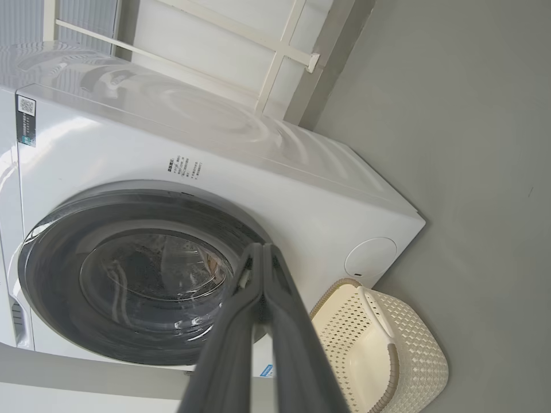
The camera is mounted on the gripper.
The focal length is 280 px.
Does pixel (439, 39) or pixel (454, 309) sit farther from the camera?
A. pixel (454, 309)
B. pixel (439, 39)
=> B
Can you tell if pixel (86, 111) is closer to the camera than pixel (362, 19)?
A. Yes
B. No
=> A
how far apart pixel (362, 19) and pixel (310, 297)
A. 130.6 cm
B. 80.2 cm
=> B
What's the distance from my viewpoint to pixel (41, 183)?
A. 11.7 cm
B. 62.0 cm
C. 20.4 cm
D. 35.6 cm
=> D
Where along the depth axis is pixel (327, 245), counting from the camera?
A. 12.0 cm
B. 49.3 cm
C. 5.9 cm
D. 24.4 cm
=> B
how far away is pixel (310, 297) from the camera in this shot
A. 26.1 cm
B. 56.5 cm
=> B
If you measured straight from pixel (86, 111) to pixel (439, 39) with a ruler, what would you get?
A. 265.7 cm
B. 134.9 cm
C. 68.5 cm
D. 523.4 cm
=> C
